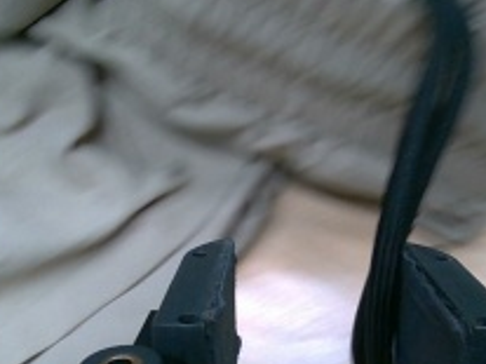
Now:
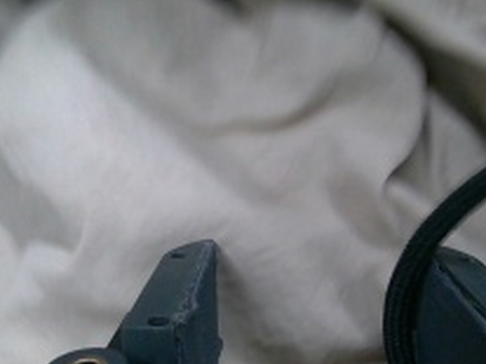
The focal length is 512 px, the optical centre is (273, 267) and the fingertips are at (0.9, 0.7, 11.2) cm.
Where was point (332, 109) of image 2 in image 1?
[42, 114]
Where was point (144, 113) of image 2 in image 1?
out of view
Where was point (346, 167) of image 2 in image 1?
[51, 149]
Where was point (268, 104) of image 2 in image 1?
[2, 117]
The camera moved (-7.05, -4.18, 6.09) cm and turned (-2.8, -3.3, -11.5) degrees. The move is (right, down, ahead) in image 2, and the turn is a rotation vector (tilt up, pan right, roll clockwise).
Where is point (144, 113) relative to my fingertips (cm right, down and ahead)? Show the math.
Match in image 1: out of view, so can't triangulate
Estimated depth ≈ 13.3 cm
Right of the camera = (x - centre x) × depth / focal length = (144 - 273) × 13.3 / 512 = -3.4 cm
Down from the camera = (y - centre y) × depth / focal length = (113 - 267) × 13.3 / 512 = -4.0 cm
Offset = (right, down, depth) - fingertips = (-3.4, -4.0, 13.3) - (0.9, 0.7, 11.2) = (-4.3, -4.7, 2.1) cm
Between the fingers? no
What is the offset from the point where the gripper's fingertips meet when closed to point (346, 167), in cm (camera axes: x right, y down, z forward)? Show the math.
Match in image 1: (51, 149)
Lens distortion: small
Corrected for the turn = (51, 149) rotated by (2.8, 3.3, 11.5) degrees = (112, 86)
Parallax in x = 112 - 346 = -234 px
Pixels from centre = 112 - 273 = -161 px
Depth = (focal length × move right - pixels from centre × move ahead) / parallax = (512 × (-7.05) - (-161) × 6.09) / (-234) = (-3609.6 - (-980.49)) / (-234) = -2629.11 / (-234) = 11.2 cm
Right of the camera = (x - centre x) × depth / focal length = (346 - 273) × 11.2 / 512 = 1.6 cm
Down from the camera = (y - centre y) × depth / focal length = (167 - 267) × 11.2 / 512 = -2.2 cm
Offset = (right, down, depth) - fingertips = (1.6, -2.2, 11.2) - (0.9, 0.7, 11.2) = (0.7, -2.9, 0.0) cm
Between the fingers? no
